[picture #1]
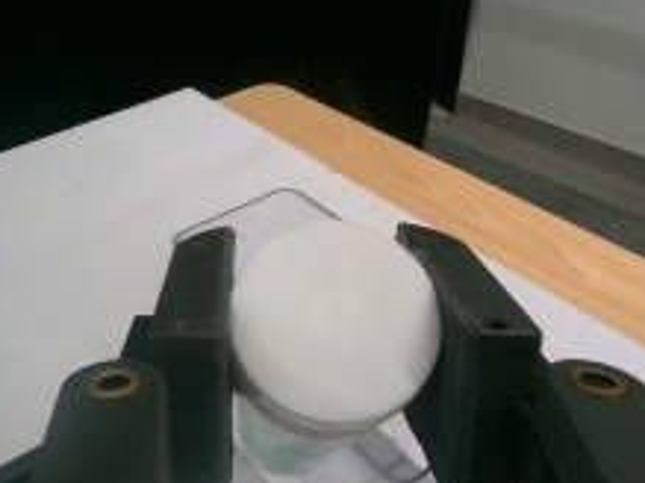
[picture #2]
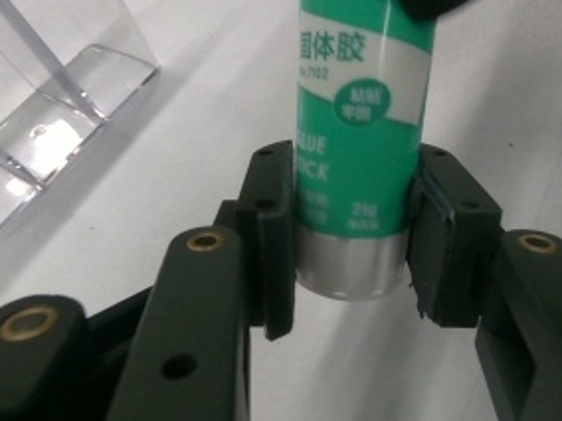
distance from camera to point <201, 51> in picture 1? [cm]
106.2 centimeters
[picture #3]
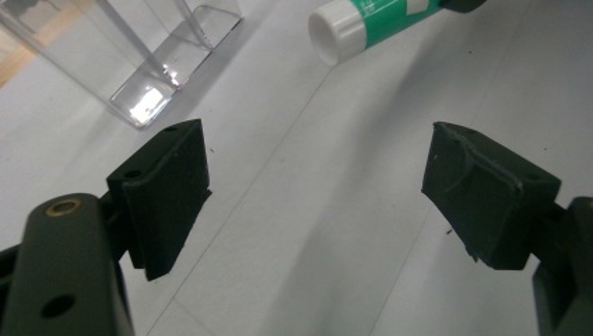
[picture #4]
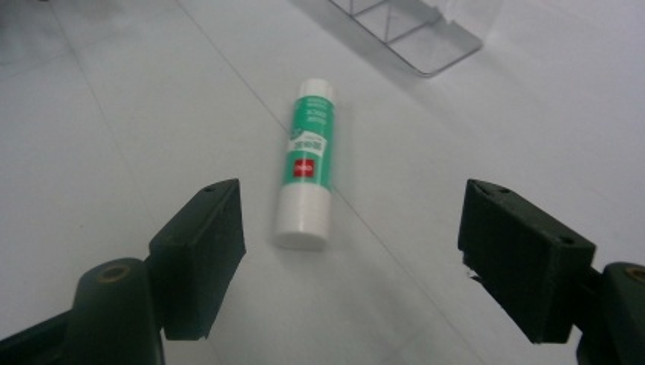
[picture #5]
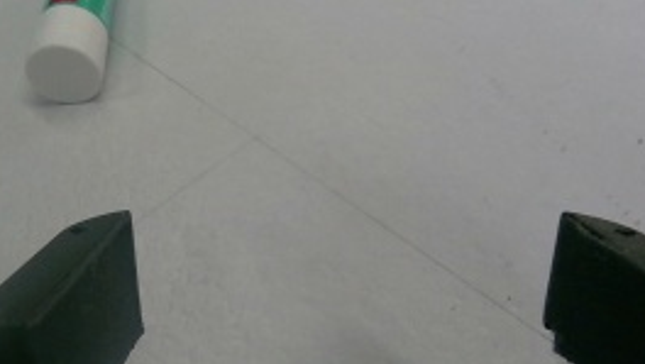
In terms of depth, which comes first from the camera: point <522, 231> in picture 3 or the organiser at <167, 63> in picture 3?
point <522, 231> in picture 3
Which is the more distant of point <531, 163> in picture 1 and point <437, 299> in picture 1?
point <531, 163> in picture 1
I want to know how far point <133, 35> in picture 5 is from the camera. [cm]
22.6 centimeters
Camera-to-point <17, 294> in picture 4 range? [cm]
16.4 centimeters
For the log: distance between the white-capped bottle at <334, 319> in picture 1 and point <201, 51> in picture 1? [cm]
105.0 centimeters
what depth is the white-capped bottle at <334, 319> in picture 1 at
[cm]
8.6 centimeters
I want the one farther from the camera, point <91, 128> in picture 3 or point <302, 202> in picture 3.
point <91, 128> in picture 3
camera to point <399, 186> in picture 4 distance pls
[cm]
18.2 centimeters
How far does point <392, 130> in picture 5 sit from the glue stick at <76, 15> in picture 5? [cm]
12.1 centimeters
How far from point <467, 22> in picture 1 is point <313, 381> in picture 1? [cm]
195.4 centimeters
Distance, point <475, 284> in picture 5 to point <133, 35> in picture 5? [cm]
17.1 centimeters
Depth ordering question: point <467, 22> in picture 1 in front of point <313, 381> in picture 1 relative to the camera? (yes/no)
no
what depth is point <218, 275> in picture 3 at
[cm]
15.9 centimeters
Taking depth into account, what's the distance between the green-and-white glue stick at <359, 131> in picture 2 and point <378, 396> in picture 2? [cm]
8.2 centimeters
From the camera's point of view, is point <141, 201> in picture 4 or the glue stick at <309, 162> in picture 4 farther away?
point <141, 201> in picture 4
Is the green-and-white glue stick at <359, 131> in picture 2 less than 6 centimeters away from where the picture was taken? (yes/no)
no
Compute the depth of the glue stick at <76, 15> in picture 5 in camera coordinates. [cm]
19.1 centimeters
